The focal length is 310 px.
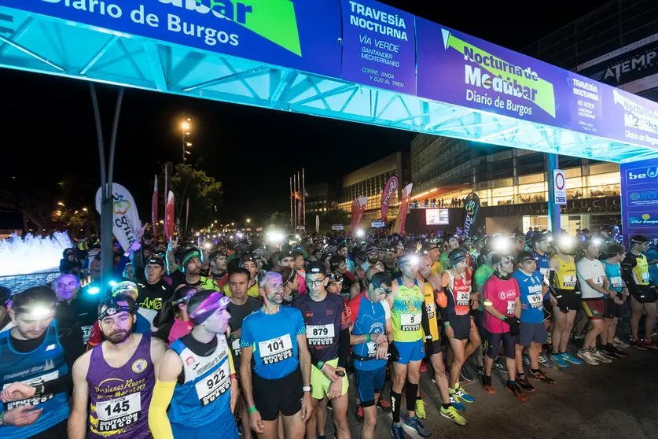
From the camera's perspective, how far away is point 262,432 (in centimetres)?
310

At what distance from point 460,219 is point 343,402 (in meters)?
26.2

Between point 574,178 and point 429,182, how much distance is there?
3162 centimetres

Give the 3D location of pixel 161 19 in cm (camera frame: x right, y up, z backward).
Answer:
(-184, 220, -346)

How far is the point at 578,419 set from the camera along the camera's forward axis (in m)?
4.25

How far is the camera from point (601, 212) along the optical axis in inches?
1047

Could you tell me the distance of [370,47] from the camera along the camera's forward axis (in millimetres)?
4801

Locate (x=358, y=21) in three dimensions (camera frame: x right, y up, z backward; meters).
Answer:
(0.45, 2.95, -4.69)

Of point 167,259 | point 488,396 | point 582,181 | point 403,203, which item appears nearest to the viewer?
point 488,396

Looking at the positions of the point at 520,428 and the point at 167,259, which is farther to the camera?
the point at 167,259

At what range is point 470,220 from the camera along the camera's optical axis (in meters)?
11.6

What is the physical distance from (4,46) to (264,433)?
5262 millimetres

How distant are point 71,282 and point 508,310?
6674 millimetres

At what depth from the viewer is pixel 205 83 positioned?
14.8 feet

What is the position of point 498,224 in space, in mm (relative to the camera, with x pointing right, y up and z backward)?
(19591, -590, -36281)

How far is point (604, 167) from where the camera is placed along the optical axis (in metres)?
27.5

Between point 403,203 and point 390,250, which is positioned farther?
point 403,203

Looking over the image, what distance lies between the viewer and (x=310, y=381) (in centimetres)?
344

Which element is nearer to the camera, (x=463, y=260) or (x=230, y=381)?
(x=230, y=381)

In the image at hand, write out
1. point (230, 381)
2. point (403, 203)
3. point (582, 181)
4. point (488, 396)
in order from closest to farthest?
point (230, 381) < point (488, 396) < point (403, 203) < point (582, 181)

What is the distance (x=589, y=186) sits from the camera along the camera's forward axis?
28938mm

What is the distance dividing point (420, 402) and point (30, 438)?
4.34m

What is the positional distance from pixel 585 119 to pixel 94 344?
10312 millimetres
